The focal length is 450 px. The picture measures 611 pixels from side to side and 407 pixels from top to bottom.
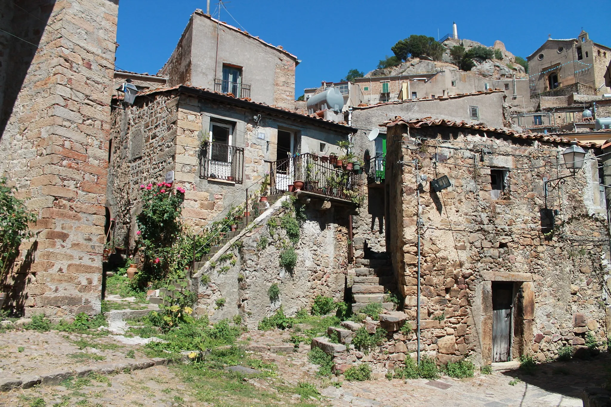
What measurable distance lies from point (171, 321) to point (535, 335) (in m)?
9.05

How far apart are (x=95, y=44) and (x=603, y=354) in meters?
15.0

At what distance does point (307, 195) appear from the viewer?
13844mm

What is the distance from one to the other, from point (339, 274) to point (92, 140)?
8.43 meters

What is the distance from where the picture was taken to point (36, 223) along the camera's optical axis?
877 cm

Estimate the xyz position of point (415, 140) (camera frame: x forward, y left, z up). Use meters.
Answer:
(11.12, -2.75, 1.57)

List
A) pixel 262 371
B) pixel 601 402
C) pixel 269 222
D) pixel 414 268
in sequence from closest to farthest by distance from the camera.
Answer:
pixel 601 402
pixel 262 371
pixel 414 268
pixel 269 222

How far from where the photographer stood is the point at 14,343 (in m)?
7.04

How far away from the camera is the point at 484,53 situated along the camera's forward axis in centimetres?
6247

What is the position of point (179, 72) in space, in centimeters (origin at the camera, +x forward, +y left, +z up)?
(1945, 551, 571)

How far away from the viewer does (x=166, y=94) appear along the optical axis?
46.9 feet

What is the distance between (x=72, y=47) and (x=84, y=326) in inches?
228

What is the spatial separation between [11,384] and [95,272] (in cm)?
414

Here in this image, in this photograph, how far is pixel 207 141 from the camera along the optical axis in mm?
13984

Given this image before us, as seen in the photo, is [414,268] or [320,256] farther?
[320,256]

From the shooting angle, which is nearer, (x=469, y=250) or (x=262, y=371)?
(x=262, y=371)

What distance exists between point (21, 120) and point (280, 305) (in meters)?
7.83

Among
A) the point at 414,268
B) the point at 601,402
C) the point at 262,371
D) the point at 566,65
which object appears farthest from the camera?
the point at 566,65

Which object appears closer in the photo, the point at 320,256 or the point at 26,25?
the point at 26,25

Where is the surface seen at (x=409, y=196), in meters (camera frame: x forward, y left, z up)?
(10.84, -2.54, 0.17)

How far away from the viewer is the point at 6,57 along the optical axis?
383 inches

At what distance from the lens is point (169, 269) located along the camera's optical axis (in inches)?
505

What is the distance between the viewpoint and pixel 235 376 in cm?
797
